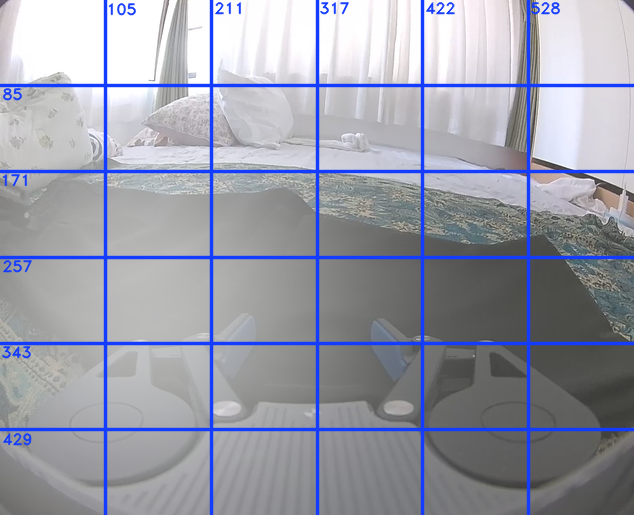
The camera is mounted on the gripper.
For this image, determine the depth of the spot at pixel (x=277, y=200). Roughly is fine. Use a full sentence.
The distance between the lens and the spot at pixel (x=277, y=200) is 29 centimeters.
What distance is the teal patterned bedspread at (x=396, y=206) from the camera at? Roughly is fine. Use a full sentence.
The distance between the lens and the teal patterned bedspread at (x=396, y=206) is 43 centimeters.
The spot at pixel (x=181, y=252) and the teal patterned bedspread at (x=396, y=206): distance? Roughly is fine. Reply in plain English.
Straight-line distance, the spot at pixel (x=181, y=252) to the teal patterned bedspread at (x=396, y=206): 32 centimeters.
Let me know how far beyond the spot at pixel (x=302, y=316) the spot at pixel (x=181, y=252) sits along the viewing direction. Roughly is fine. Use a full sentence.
In this image, the spot at pixel (x=181, y=252) is behind the spot at pixel (x=302, y=316) by roughly 5 centimeters.
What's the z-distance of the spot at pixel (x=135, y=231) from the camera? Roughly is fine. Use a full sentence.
The estimated depth of the spot at pixel (x=135, y=231) from the camera is 23 centimeters.
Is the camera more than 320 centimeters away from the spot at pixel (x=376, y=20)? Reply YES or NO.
NO
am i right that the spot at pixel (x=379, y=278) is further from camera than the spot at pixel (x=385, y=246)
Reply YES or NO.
NO
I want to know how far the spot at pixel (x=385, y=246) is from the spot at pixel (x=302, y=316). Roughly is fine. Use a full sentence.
The distance separating the spot at pixel (x=385, y=246) and the spot at pixel (x=302, y=316) is roughly 10 centimeters.
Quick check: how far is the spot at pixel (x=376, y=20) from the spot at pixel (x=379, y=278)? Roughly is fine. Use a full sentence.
Taking depth into account, the spot at pixel (x=376, y=20) and the spot at pixel (x=379, y=278) are 178 centimeters apart.
